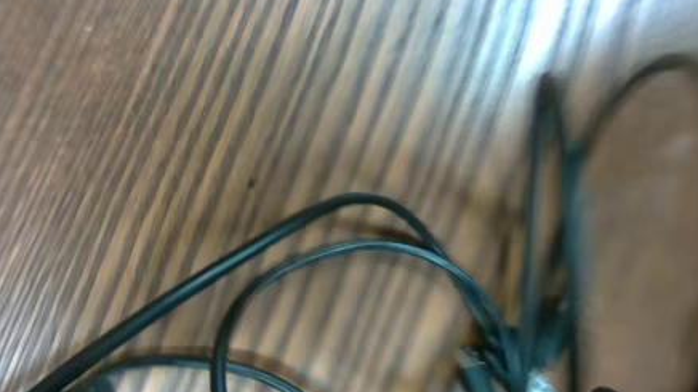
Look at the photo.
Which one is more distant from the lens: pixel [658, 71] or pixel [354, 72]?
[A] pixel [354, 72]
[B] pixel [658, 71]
[B]
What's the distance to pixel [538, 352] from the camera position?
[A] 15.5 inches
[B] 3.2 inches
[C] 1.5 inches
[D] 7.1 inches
[D]
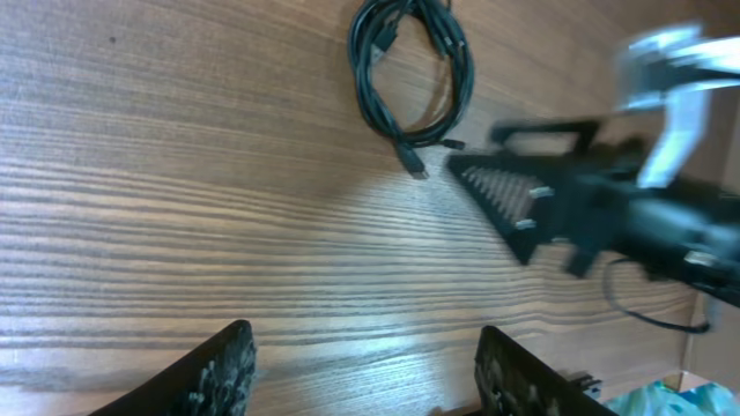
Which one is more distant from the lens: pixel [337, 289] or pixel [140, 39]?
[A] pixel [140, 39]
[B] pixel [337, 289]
[B]
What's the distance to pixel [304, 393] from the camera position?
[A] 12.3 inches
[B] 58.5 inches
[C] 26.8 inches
[A]
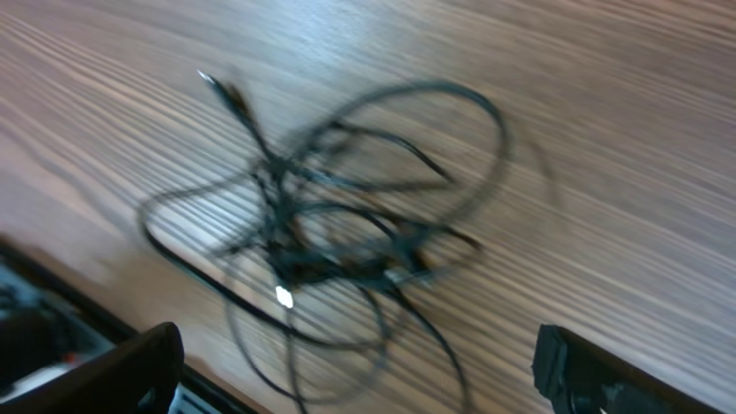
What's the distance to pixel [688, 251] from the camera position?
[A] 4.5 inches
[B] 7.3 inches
[B]
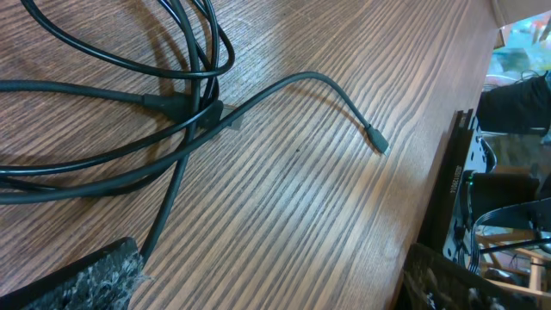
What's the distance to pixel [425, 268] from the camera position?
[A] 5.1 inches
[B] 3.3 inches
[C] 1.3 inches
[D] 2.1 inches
[B]
